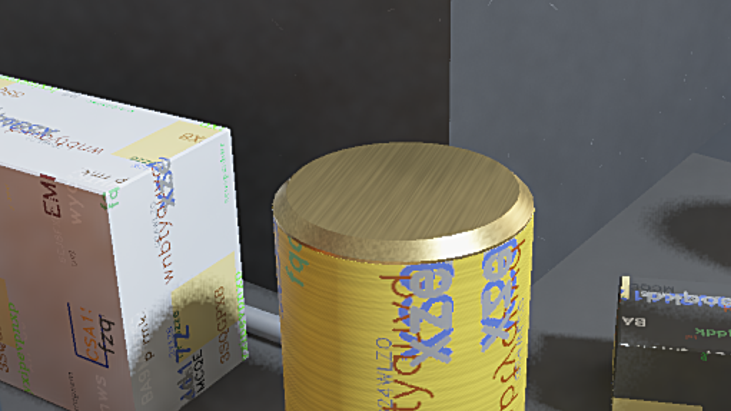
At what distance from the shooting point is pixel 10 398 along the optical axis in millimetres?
435

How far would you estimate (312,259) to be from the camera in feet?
1.028

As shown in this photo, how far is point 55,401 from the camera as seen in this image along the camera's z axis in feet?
1.408

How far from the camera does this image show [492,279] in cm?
31.5

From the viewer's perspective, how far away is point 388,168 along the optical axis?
1.137 ft

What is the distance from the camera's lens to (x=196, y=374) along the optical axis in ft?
1.409

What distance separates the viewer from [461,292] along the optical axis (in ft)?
1.018

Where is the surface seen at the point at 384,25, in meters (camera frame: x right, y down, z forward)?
(0.006, -0.063, 0.415)

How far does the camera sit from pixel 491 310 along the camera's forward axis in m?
0.319

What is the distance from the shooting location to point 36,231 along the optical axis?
0.395 metres
